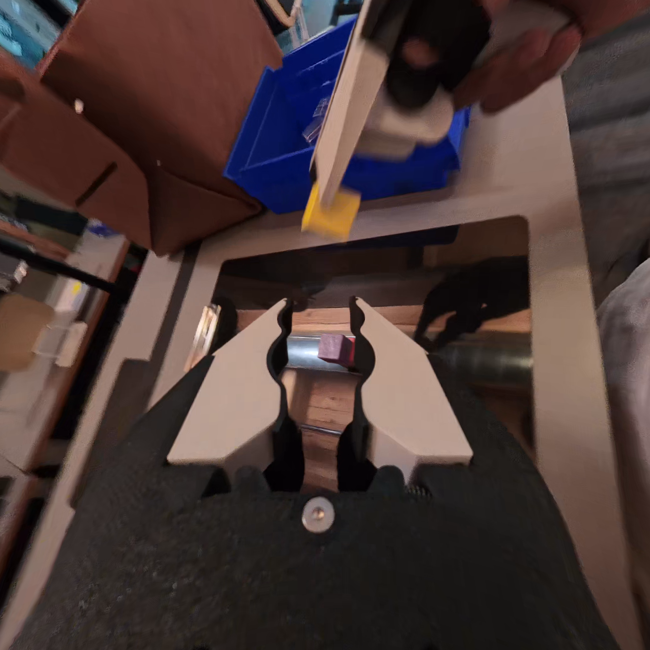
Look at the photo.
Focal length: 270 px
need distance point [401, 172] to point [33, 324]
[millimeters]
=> 1838
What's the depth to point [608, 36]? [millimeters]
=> 1359
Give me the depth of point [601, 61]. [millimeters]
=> 1335
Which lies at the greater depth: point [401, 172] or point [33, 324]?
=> point [33, 324]
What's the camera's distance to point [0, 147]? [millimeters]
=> 343
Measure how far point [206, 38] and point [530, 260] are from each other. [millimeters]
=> 501
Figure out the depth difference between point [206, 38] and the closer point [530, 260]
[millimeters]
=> 120
